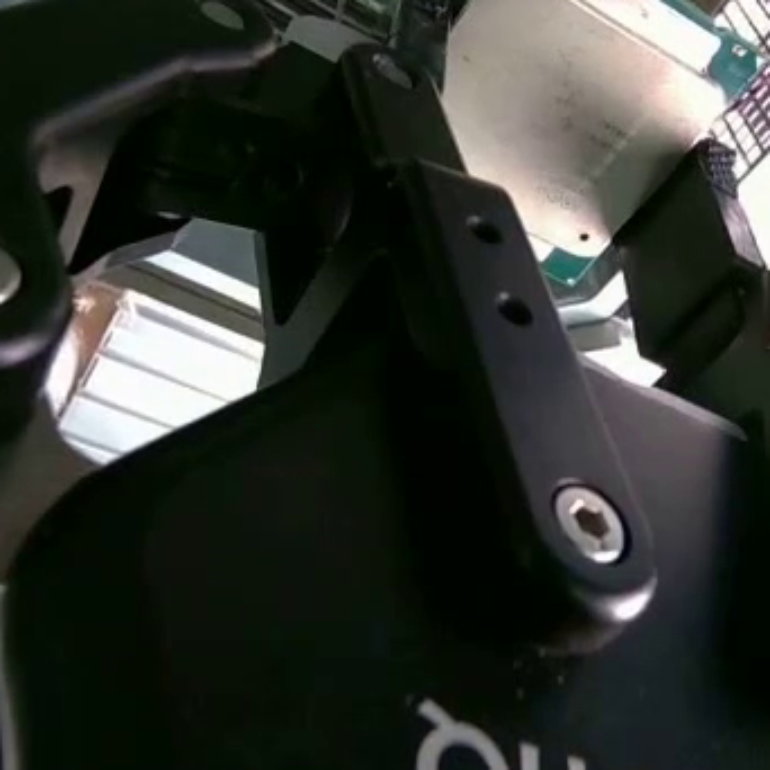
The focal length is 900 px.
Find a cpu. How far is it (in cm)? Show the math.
Pixel: (575, 95)
Edge pixels: (453, 18), (672, 169)
Size in pixels = sqrt((672 - 453)^2 + (169 - 18)^2) = 266 px
True size ≈ 4.5 cm
Distance from the camera = focal length * true size / size in pixels = 900 * 4.5 / 266 = 15.2 cm
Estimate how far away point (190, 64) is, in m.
0.10
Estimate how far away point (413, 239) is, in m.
0.09
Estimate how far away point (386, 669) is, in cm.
6.2
